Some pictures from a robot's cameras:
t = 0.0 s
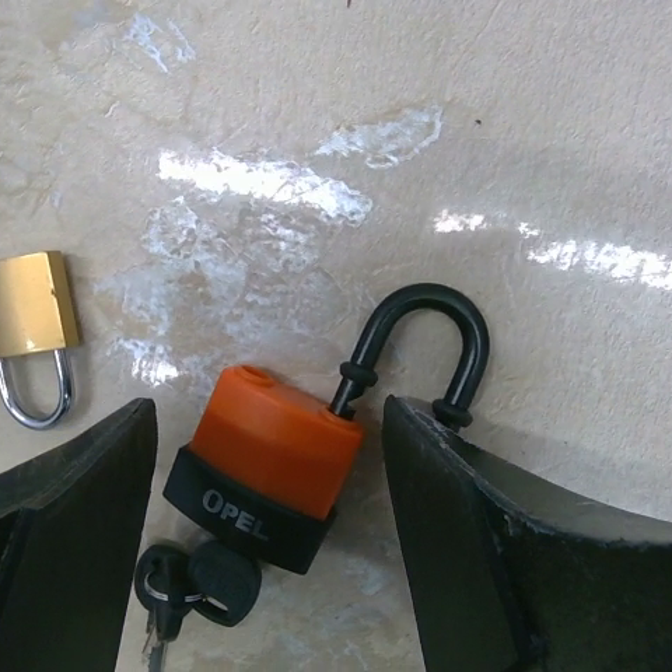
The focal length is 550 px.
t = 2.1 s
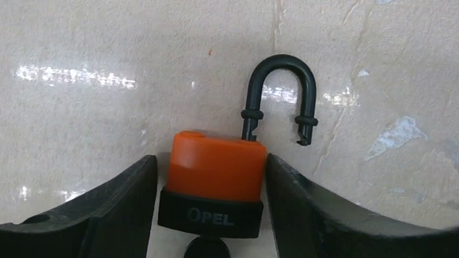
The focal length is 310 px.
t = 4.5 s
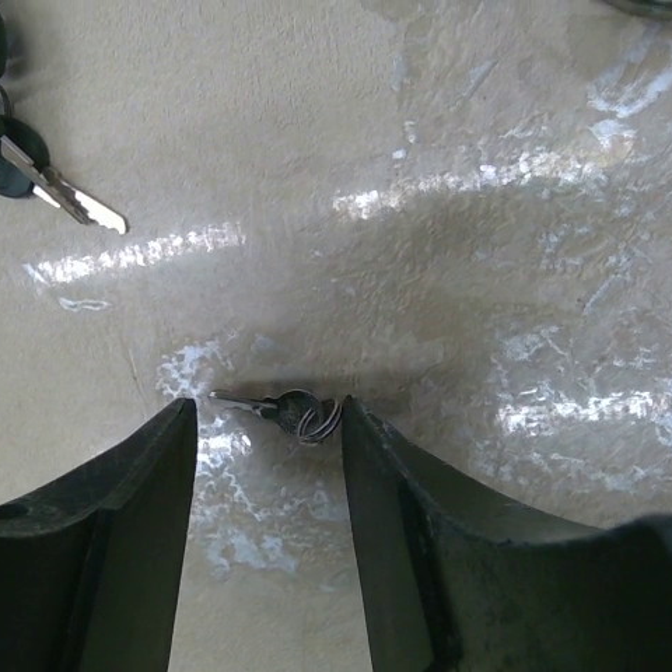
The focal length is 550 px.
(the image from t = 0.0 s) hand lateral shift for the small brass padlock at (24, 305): 3 inches to the left.
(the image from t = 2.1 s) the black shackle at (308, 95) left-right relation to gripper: Right.
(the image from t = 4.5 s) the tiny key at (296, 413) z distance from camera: 6 inches.
